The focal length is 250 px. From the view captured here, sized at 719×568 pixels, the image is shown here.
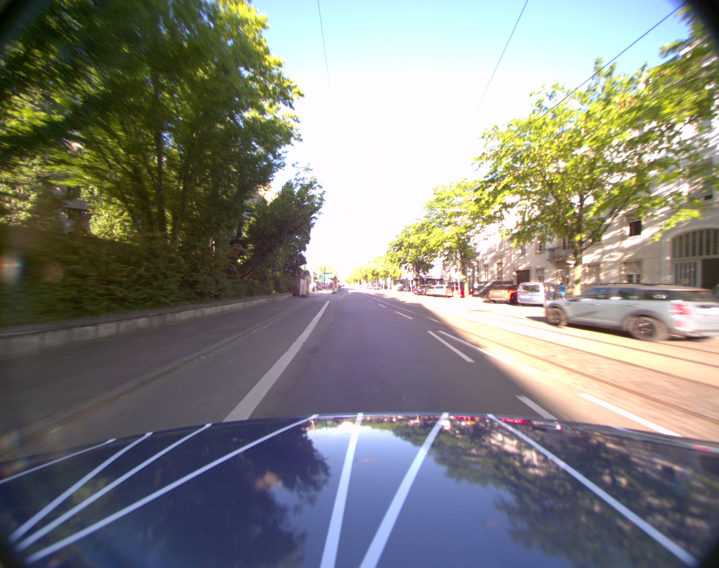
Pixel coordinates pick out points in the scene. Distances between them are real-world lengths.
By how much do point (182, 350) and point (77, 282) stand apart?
3.38m

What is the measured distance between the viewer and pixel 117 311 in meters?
7.49

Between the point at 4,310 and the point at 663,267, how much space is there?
27.0 m

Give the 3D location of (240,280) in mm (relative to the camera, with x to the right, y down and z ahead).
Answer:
(-7769, -379, 16271)

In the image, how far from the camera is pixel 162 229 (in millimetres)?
9614

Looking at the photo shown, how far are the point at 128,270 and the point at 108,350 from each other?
122 inches

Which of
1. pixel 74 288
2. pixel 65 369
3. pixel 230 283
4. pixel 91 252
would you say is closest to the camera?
pixel 65 369

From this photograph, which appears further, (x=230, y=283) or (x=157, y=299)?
(x=230, y=283)

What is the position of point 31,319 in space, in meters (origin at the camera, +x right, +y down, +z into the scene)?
(-7.10, 0.70, 5.44)

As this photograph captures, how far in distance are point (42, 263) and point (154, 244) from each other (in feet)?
8.48

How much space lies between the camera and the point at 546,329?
9523 millimetres

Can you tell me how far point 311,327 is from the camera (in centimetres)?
978

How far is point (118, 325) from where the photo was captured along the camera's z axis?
6606 millimetres

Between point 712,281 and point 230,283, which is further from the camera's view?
point 712,281

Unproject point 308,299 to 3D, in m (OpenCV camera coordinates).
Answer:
(-5.35, 1.28, 25.61)

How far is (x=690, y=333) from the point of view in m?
5.89

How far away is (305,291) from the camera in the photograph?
29.6m

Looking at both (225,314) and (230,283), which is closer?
(225,314)

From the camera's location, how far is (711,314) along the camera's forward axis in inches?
225

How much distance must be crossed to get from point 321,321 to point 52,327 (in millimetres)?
7800

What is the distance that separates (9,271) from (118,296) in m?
1.95

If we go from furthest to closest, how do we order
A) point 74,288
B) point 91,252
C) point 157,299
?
point 157,299
point 91,252
point 74,288

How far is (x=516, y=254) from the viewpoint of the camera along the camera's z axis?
89.5ft
